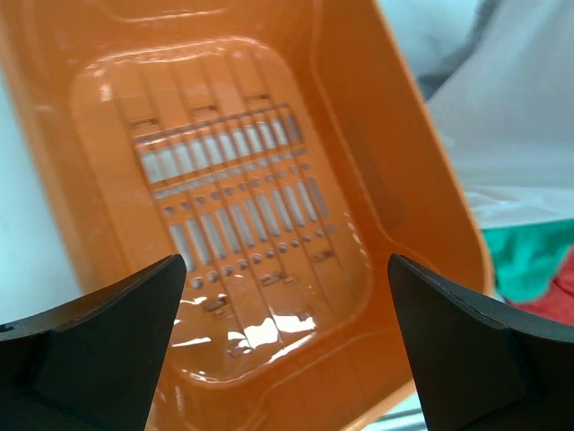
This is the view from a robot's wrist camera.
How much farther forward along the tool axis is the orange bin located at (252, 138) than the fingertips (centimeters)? 23.5 centimeters
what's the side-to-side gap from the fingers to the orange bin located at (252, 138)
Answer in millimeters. 39 millimeters to the left
